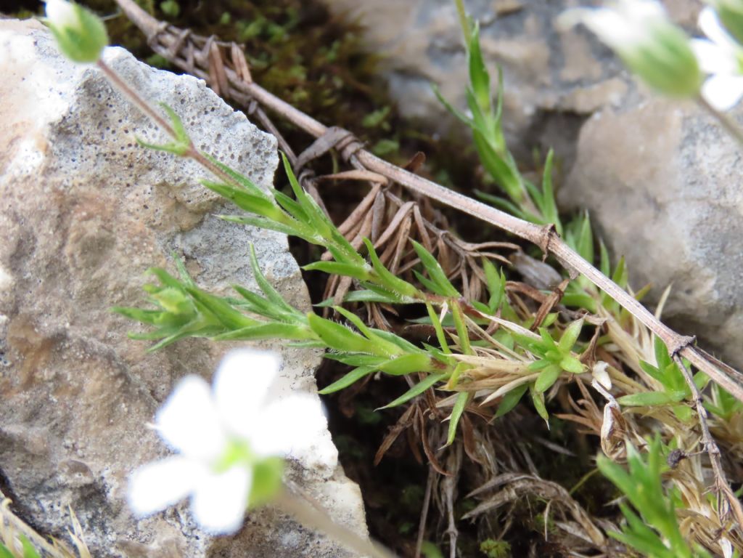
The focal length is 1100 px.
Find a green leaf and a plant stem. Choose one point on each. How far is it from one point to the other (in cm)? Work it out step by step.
Green leaf: pixel (268, 333), depth ≈ 9.5 cm
Plant stem: pixel (161, 120), depth ≈ 9.4 cm
Difference across the image ≈ 2.0 cm
Depth difference = 9.5 - 9.4 = 0.1 cm
Total distance = √(difference across the image² + depth difference²) = √(2.0² + 0.1²) = 2.0 cm
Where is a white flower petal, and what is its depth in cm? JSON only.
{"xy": [244, 388], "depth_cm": 8.5}
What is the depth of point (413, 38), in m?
0.14
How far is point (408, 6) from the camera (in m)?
0.14
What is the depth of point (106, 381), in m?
0.10
